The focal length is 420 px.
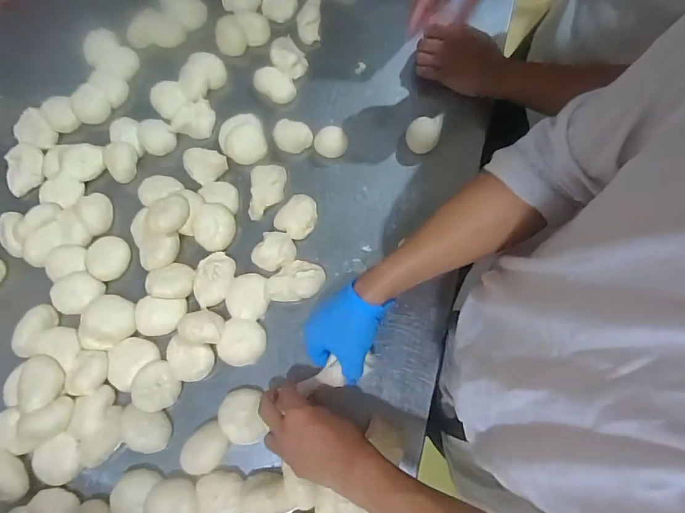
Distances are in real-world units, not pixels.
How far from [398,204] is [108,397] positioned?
1.514 feet

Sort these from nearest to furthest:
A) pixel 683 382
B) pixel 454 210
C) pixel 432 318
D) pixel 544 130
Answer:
pixel 683 382, pixel 544 130, pixel 454 210, pixel 432 318

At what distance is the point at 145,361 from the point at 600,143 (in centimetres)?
53.6

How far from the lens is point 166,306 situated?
0.542 m

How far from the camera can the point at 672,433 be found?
0.178 metres

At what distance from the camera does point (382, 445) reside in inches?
18.97

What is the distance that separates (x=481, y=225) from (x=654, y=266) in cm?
19.7

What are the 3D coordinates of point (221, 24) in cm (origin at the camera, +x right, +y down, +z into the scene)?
(-20.3, -38.9, 69.0)

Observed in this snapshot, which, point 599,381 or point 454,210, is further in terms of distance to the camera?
point 454,210

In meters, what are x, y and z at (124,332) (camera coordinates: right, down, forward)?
(-0.286, 0.100, 0.536)

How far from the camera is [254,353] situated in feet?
1.717

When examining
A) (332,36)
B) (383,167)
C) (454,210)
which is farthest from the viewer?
(332,36)

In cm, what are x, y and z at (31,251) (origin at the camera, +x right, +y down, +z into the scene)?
(-43.5, -0.7, 56.5)

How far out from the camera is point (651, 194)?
219 millimetres

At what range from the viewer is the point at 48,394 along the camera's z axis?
0.493 metres

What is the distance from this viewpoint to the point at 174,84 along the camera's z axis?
0.663 metres

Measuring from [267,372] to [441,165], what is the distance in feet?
1.253

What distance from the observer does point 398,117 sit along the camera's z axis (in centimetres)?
65.4

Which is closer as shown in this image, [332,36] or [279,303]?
[279,303]

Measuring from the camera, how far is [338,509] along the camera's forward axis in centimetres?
46.0

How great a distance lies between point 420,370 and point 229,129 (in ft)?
1.438

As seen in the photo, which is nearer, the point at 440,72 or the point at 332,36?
the point at 440,72

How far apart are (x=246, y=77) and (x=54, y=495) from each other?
0.652 m
